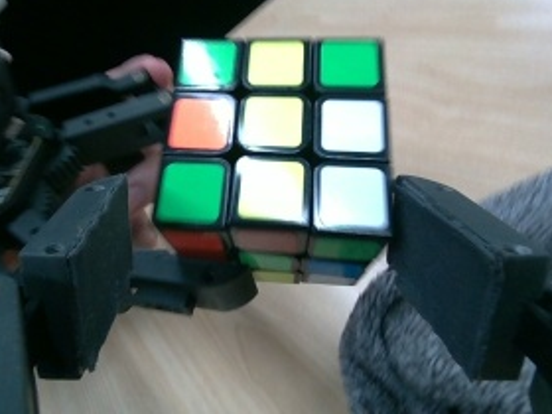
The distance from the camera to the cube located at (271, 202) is 9.1cm.
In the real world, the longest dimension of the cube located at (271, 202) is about 7.5cm.
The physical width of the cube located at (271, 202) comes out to 5.0cm.
